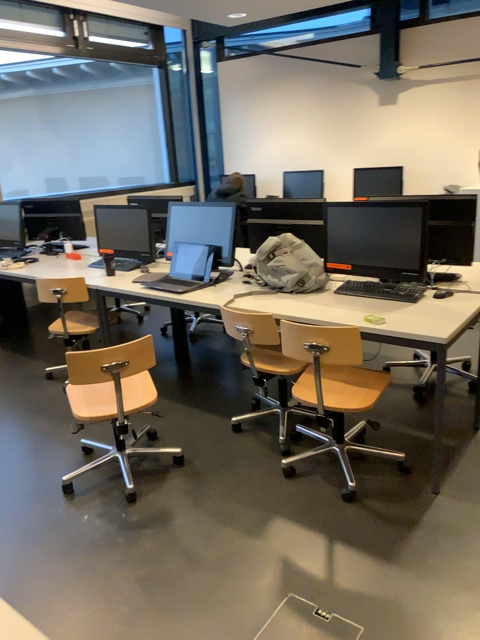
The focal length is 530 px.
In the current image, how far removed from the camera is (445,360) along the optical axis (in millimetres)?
2883

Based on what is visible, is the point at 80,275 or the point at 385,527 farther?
the point at 80,275

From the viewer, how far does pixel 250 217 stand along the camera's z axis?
360 centimetres

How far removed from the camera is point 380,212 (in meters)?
2.68

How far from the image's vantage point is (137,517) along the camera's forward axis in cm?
230

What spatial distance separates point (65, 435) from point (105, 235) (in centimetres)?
161

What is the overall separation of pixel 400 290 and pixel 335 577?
1.44 meters

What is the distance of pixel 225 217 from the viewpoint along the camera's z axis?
3289 millimetres

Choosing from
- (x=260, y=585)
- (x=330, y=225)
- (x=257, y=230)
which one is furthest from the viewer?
(x=257, y=230)

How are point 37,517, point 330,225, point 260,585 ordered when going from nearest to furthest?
1. point 260,585
2. point 37,517
3. point 330,225

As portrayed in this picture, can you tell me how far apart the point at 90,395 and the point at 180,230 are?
53.3 inches

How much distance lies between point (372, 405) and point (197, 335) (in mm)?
1820

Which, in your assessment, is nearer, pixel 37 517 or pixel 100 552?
pixel 100 552

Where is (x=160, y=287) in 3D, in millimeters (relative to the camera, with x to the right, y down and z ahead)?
(-491, -158, 3305)

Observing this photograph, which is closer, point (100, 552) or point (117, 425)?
point (100, 552)

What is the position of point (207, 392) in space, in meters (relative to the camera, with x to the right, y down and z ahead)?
(-0.20, 0.52, 3.46)

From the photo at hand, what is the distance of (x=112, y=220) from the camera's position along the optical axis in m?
3.97

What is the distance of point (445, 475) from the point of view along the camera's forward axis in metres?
2.46

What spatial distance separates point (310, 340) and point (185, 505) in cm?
93

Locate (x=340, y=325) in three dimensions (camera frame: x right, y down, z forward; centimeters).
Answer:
(44, 5, 230)

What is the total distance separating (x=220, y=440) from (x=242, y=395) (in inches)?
21.2

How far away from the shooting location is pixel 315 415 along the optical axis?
2.96 m

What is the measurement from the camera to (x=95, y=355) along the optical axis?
2.24 meters
